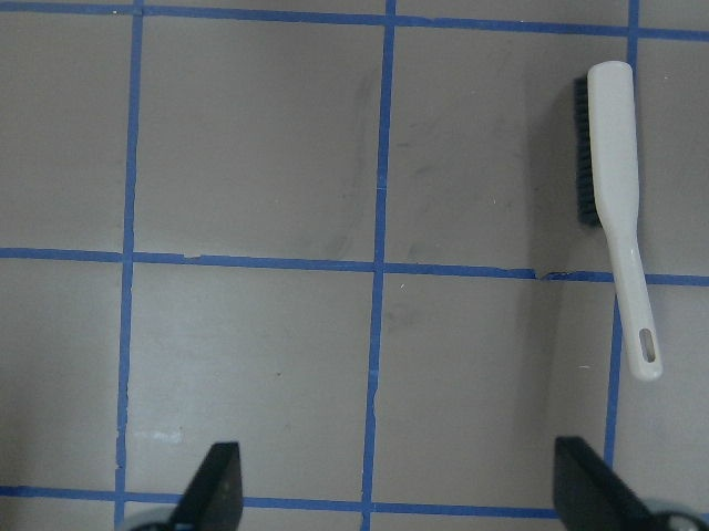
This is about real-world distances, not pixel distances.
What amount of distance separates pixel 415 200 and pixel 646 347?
0.791 feet

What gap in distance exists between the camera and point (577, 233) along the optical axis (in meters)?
0.50

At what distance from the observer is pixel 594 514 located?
0.12 m

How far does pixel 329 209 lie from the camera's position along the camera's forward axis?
1.644 ft

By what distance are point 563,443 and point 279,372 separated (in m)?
0.39

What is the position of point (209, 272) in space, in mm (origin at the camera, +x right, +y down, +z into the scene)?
(-148, 10, 502)

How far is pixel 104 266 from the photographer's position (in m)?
0.50

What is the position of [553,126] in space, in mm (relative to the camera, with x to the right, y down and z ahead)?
(188, -133, 500)

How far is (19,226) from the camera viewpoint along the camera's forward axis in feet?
1.64

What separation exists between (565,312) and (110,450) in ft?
1.55

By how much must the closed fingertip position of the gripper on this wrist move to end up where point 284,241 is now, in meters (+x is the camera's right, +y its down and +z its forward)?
(-0.086, -0.080, 0.342)

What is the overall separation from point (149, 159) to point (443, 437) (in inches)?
15.67

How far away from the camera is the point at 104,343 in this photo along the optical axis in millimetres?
503

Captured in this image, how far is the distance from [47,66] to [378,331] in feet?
1.35

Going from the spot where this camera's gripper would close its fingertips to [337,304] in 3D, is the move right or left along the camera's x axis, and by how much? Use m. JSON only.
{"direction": "left", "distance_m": 0.034}

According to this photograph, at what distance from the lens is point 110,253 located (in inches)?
19.69

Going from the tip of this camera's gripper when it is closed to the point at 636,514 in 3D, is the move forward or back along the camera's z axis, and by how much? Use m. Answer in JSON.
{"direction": "back", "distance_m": 0.050}

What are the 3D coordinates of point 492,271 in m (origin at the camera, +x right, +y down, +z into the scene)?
(0.129, 0.009, 0.504)

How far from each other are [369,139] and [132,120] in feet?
0.76

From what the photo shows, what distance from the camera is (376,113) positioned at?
1.635ft

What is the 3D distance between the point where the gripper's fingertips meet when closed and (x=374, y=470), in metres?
0.38

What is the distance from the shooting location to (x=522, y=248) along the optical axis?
1.654 feet
